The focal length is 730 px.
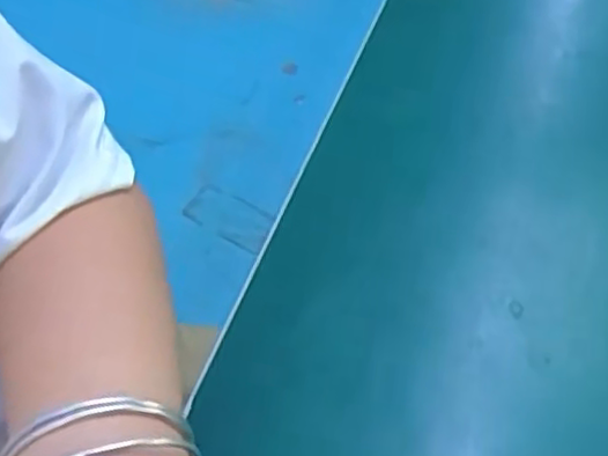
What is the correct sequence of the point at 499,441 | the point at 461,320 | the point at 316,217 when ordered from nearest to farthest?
1. the point at 499,441
2. the point at 461,320
3. the point at 316,217

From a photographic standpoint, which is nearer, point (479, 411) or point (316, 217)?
point (479, 411)

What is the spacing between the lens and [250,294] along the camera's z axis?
337mm

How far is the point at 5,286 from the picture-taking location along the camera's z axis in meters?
0.296

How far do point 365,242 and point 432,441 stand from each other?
102mm

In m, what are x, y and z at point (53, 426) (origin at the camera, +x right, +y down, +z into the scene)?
(-0.072, 0.058, 0.236)

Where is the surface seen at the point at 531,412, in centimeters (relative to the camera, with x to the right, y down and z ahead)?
(9.3, 7.5, 29.3)

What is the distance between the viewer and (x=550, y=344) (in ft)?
1.006

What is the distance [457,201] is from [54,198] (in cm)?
18.3

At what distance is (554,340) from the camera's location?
1.009ft

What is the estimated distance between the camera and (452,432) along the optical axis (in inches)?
11.47

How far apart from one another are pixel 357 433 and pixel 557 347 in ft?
0.303

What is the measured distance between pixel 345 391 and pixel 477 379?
5.5 cm

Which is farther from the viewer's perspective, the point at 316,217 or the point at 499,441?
the point at 316,217

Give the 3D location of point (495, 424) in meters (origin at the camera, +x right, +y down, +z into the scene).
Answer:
(0.077, 0.079, 0.292)

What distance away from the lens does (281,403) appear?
302 millimetres

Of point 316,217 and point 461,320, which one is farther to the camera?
point 316,217

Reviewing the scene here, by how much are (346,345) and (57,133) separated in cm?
14.2

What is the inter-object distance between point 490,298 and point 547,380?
0.043m

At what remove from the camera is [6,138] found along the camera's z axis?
0.882 ft

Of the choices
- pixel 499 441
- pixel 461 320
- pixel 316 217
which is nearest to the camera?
pixel 499 441

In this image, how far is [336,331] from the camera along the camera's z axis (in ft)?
1.052

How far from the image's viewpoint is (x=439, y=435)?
29.0 centimetres
